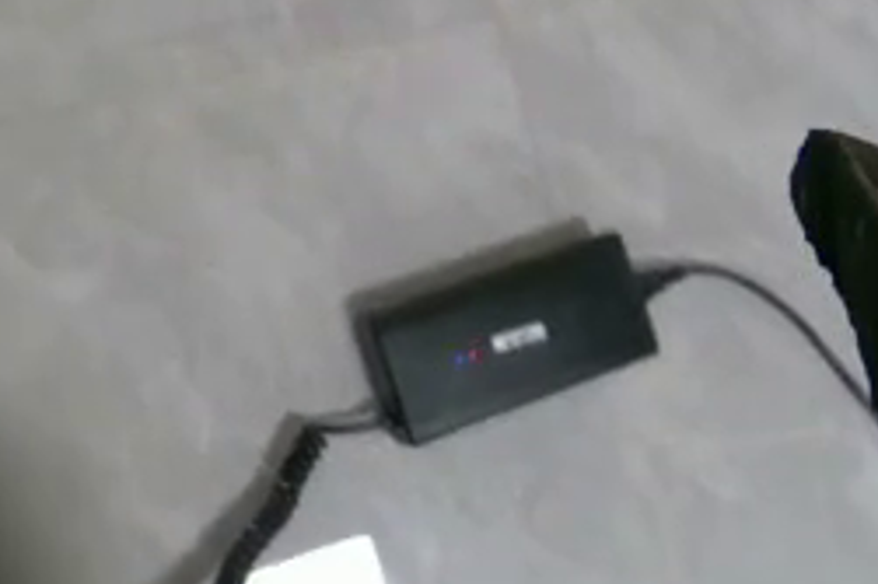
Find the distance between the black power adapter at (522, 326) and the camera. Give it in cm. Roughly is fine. 85
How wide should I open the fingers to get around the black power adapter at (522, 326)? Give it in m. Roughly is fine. 0.11
